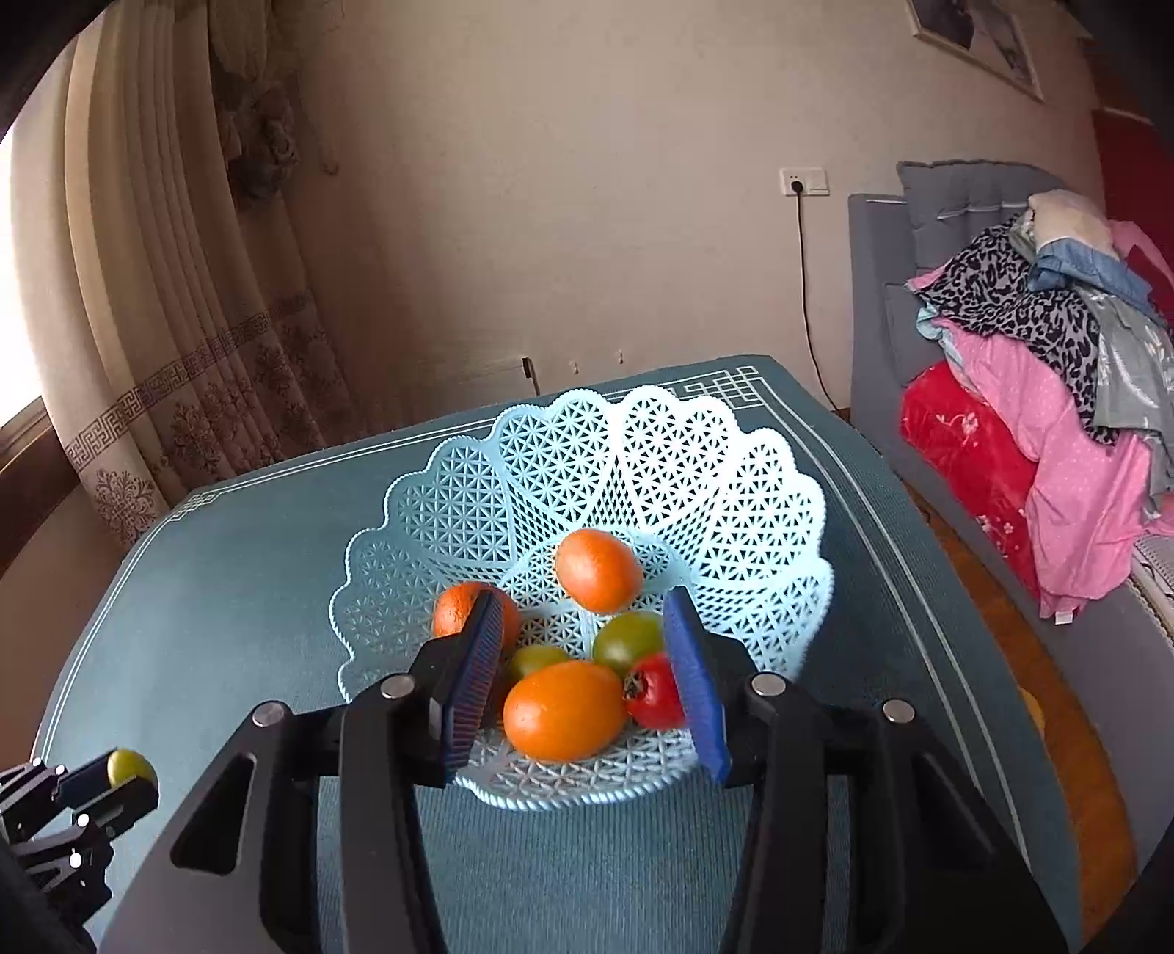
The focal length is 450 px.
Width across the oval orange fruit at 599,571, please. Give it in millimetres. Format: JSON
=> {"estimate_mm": 42}
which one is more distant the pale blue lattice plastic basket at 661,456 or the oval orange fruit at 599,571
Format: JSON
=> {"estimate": "pale blue lattice plastic basket"}
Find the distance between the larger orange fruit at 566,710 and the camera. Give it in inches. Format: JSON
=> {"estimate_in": 5.3}
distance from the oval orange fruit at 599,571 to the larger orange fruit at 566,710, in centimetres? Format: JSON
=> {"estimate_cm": 6.9}
